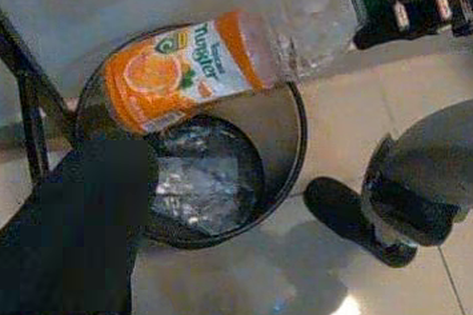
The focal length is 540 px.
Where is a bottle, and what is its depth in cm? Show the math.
Pixel: (167, 75)
Edges: (216, 21), (242, 92)
Size in the image = sqrt((242 - 216)^2 + (92 - 21)^2) = 76 px
Real size ≈ 4.9 cm
Distance from the camera = focal length * real size / size in the image = 540 * 4.9 / 76 = 34.8 cm
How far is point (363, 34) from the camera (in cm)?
25.0
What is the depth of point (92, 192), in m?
0.076
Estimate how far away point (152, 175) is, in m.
0.101
